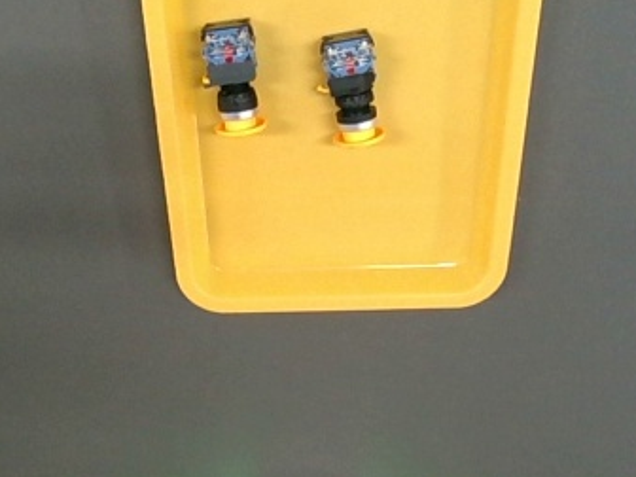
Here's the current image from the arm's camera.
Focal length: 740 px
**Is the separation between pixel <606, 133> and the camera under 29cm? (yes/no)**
No

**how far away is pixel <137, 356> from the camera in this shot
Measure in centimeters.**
I'd estimate 66.1cm.

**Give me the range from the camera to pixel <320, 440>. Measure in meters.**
Looks like 0.715m.

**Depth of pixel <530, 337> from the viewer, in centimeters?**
66.4cm from the camera.

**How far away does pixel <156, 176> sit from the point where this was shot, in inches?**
22.8in, roughly.

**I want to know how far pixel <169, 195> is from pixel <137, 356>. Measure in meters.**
That's roughly 0.184m.

